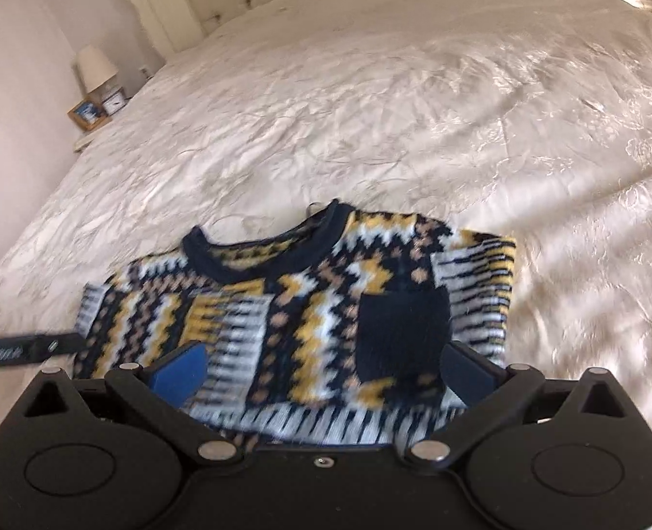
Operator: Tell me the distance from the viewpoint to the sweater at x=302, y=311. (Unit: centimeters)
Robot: 27.9 cm
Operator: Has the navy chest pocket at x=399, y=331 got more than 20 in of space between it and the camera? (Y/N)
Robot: N
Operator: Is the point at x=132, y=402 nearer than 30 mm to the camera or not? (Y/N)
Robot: N
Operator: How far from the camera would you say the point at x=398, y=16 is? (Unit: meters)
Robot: 0.701 m
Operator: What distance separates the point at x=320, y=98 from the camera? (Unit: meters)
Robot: 0.549 m
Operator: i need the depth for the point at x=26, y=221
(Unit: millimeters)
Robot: 1137 mm
